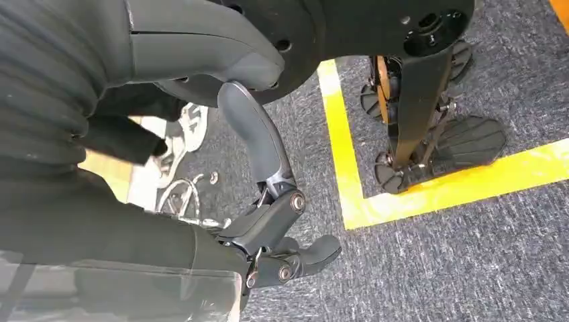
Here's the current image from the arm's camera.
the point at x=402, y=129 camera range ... 37.9 cm
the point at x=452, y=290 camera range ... 46.2 cm
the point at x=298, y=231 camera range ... 70.8 cm
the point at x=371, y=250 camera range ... 57.0 cm
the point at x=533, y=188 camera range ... 42.3 cm
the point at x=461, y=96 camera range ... 51.6 cm
